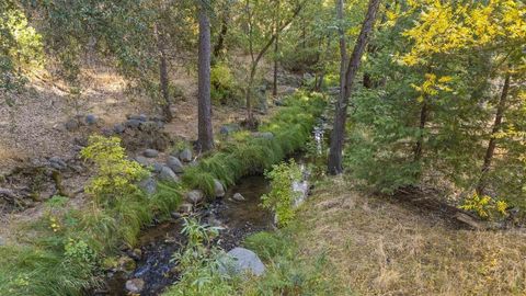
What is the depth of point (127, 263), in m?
5.965
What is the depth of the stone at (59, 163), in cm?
769.9
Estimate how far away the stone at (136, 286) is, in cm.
557.4
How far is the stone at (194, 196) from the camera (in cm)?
804.3
